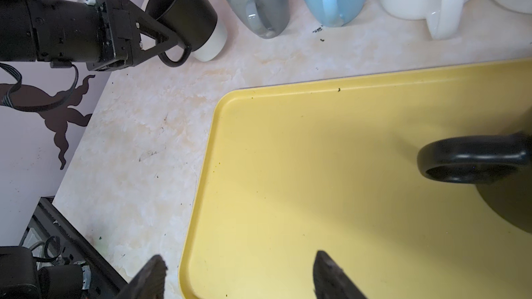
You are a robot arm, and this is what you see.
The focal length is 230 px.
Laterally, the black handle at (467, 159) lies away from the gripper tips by 13.7 centimetres to the right.
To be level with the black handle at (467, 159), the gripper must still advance 5.5 centimetres.
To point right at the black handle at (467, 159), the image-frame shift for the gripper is up.
